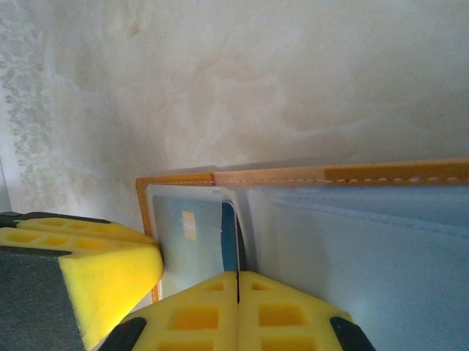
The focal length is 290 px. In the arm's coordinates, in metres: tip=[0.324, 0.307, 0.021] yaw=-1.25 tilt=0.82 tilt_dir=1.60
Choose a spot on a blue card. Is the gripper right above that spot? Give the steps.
Blue card: at (230, 234)
Spot straight below the gripper: (253, 277)
Offset right in the picture ~ -0.006 m
Offset up in the picture ~ 0.016 m
Picture right, in the arm's axes = (cos(yaw), sin(yaw)) = (cos(-1.25), sin(-1.25)) = (0.315, -0.949)
Picture up, in the arm's axes = (-sin(yaw), cos(yaw)) = (0.949, 0.315)
Move = offset right * picture right + offset up * picture up = -0.006 * (0.315, -0.949) + 0.016 * (0.949, 0.315) = (0.013, 0.011) m
New position = tip + move = (0.324, 0.307) + (0.013, 0.011) = (0.337, 0.318) m
Length of the move = sqrt(0.013**2 + 0.011**2) = 0.017 m
Lined up (within 0.02 m)? 0.017 < 0.02, so yes
